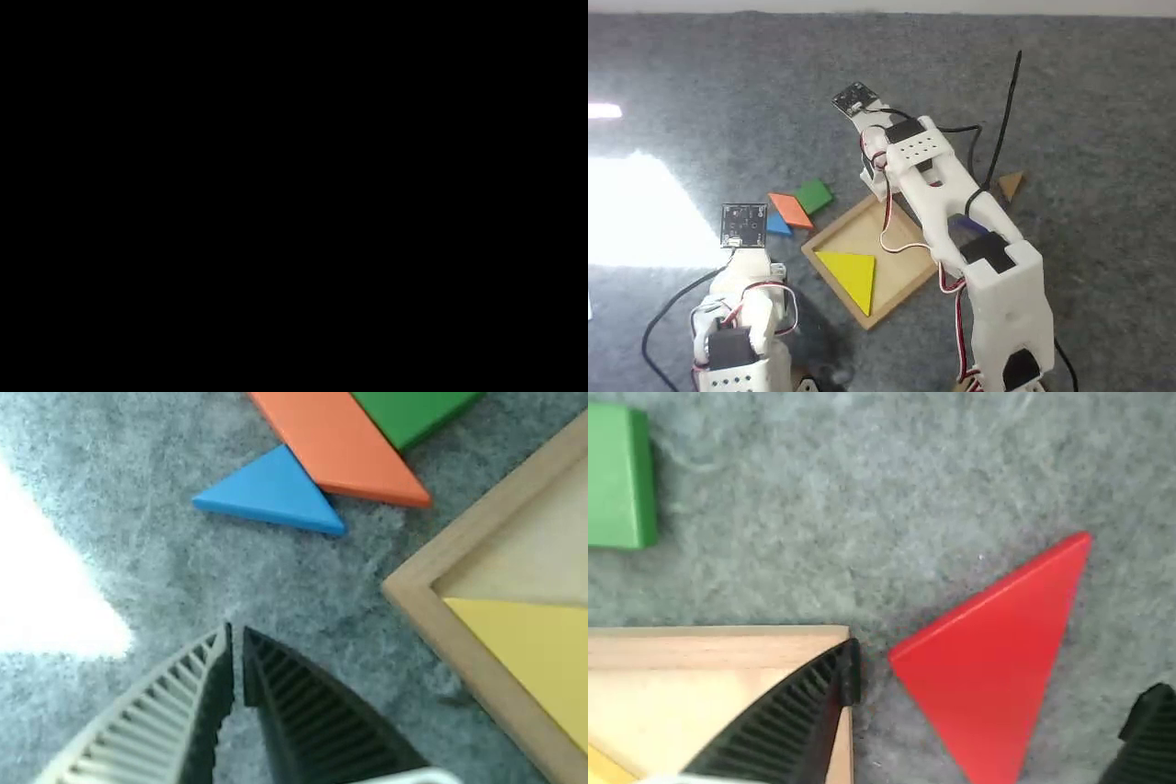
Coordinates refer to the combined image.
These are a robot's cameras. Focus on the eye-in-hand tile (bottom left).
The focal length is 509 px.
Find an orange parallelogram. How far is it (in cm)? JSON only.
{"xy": [333, 437], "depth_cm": 14.2}
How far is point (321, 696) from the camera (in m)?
0.100
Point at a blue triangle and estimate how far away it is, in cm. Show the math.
Pixel: (271, 493)
Edge pixels: (267, 522), (281, 445)
Size in the image = √((281 − 267)² + (522 − 445)²) = 78 px
Real size ≈ 2.2 cm
Depth = focal length × real size ÷ size in the image = 509 × 2.2 ÷ 78 = 14.4 cm
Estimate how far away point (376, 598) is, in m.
0.139
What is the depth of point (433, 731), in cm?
13.3
